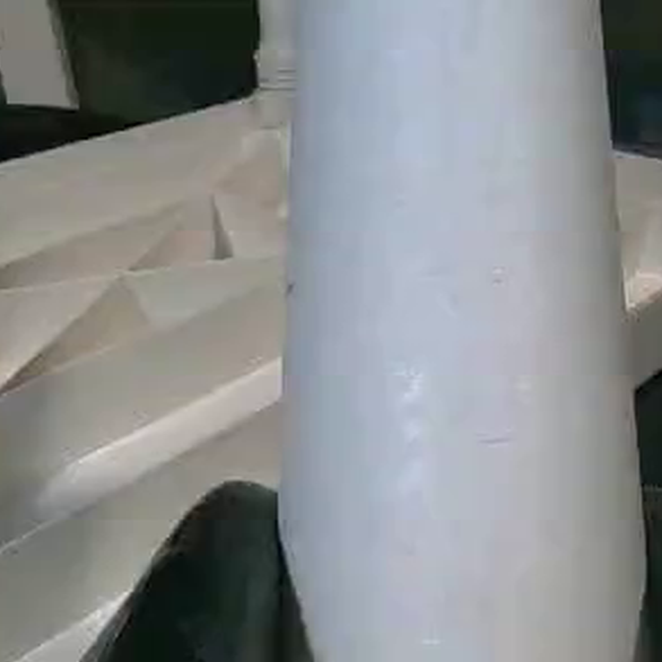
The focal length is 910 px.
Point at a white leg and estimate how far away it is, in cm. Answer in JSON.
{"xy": [464, 504], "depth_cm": 8.5}
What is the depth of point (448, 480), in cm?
8.6
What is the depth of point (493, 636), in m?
0.083
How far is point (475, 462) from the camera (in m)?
0.086
